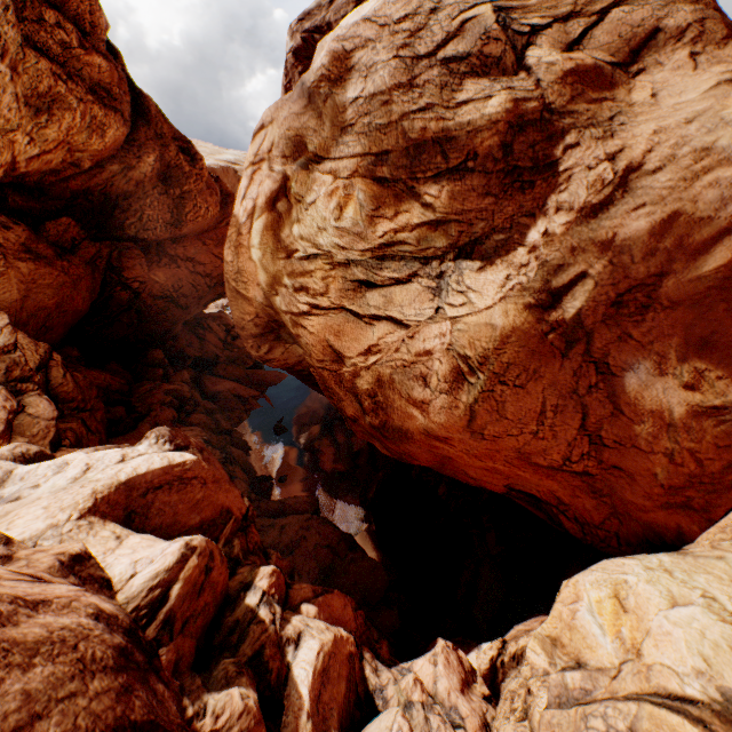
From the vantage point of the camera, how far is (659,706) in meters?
6.27

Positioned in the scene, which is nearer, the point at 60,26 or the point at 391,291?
the point at 391,291

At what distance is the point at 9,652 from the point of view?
336 cm

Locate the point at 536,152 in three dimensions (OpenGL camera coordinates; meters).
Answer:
(5.88, 7.33, -12.58)

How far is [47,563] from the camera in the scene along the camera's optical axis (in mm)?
6297

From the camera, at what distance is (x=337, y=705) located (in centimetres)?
924

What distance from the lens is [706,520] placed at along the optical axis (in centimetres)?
1148

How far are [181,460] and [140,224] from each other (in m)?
24.7

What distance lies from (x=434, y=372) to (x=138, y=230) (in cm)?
2689

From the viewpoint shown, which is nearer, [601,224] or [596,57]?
[601,224]

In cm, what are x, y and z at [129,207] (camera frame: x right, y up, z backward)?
(-1745, 1171, -2705)

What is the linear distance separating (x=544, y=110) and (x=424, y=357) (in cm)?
927

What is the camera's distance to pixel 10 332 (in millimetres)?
17875

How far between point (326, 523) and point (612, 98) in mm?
23453

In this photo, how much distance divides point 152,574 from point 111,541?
4.82 feet

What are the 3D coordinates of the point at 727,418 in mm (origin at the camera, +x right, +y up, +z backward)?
(10648, -1531, -10766)

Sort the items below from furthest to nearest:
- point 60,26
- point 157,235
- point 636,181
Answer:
point 157,235 → point 60,26 → point 636,181

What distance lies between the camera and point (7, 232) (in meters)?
23.9

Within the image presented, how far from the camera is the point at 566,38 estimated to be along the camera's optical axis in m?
13.5

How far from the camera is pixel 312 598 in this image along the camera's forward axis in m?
11.7

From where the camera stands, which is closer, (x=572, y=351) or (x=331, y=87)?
(x=572, y=351)

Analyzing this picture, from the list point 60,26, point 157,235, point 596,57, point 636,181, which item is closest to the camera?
point 636,181

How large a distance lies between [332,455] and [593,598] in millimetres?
28166
